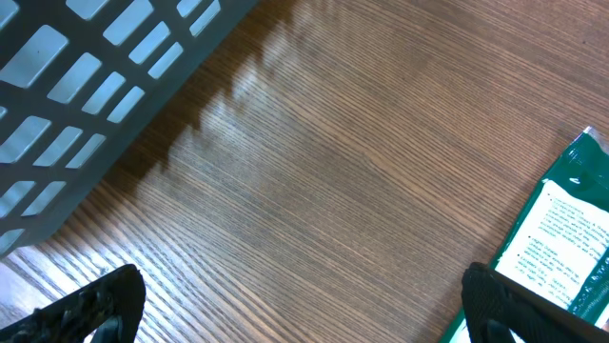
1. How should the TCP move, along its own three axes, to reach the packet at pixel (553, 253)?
16.5 cm to the right / 6.6 cm down / 8.9 cm forward
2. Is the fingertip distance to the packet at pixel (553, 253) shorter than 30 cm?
yes
